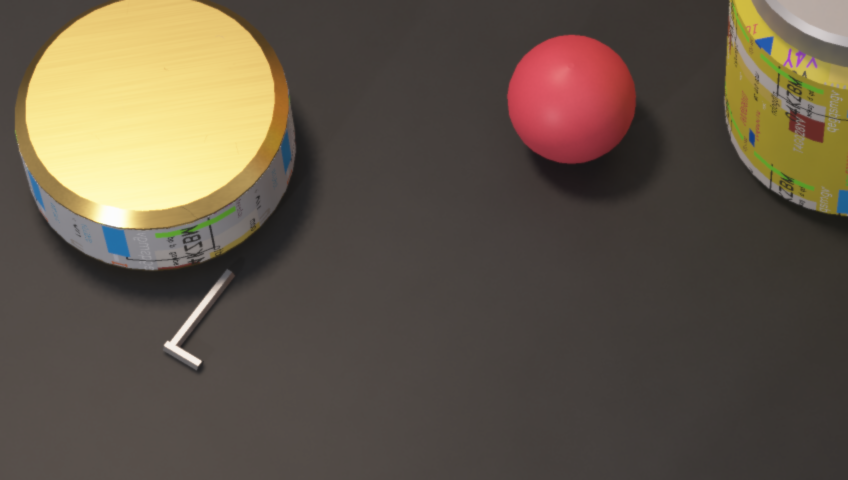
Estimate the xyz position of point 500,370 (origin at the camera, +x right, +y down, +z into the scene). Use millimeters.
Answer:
(23, 40, 1094)

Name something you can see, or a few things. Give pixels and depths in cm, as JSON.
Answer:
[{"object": "hex key", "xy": [194, 320], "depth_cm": 110.4}, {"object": "ball", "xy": [571, 99], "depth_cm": 109.6}]

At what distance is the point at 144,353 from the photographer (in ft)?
3.62

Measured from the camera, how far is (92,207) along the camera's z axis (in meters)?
1.09

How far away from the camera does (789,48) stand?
1.05 metres

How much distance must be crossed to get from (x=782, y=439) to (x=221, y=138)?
19.3 centimetres

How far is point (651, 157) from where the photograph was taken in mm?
1128

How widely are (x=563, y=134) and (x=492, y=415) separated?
89 millimetres

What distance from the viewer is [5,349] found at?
1.11 meters

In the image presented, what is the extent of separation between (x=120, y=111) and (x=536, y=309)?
142mm

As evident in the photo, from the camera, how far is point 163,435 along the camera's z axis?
1089mm

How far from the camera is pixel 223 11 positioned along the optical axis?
1.12m

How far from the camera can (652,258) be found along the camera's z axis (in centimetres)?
111.1

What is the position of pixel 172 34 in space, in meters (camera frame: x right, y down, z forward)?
(-0.078, -0.064, 1.117)

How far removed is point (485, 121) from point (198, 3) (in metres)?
0.10
